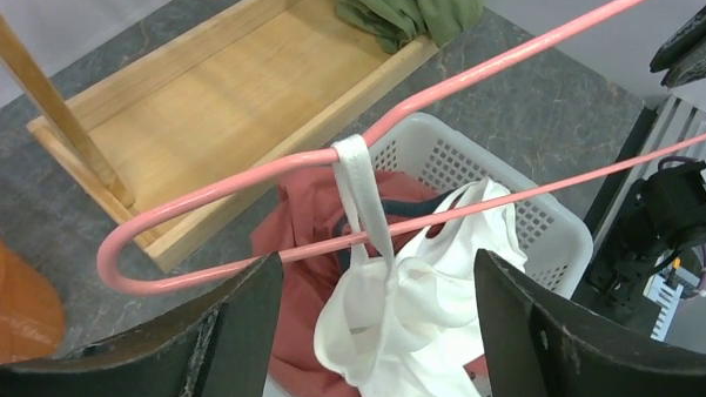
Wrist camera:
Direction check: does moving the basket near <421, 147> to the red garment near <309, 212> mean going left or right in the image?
left

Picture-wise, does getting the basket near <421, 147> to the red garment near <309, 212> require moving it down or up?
down

